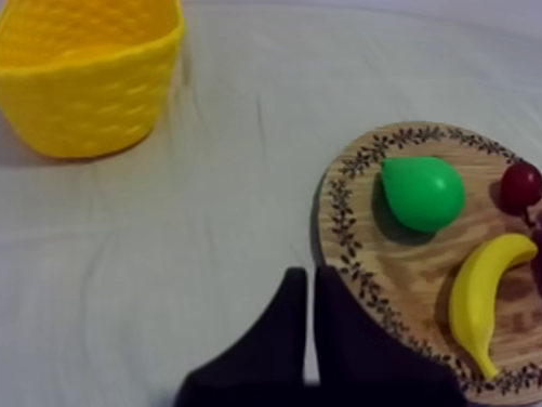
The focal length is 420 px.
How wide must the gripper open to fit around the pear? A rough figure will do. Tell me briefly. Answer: About 7 cm, judging by the image.
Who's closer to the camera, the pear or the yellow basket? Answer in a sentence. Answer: The yellow basket is nearer.
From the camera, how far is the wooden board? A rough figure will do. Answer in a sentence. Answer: That's 33 cm.
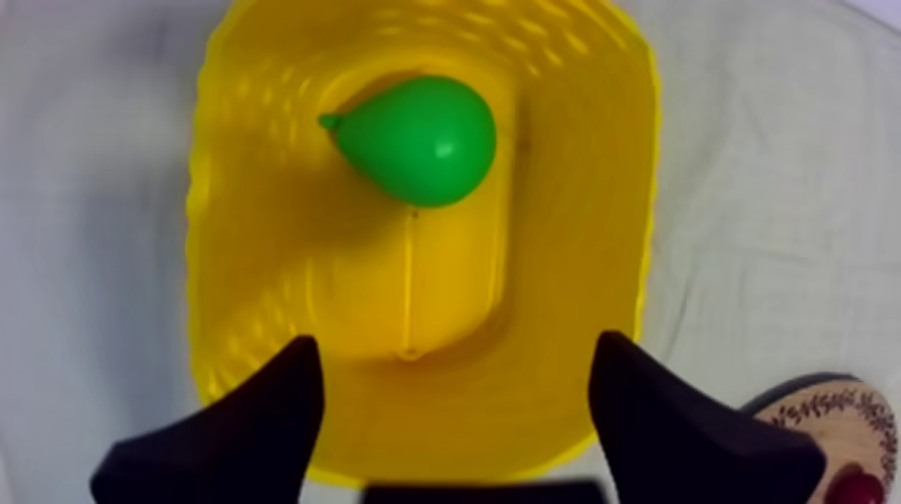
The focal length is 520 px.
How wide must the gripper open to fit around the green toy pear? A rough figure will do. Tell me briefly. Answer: About 7 cm, judging by the image.
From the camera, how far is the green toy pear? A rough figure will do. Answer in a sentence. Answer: That's 23 cm.
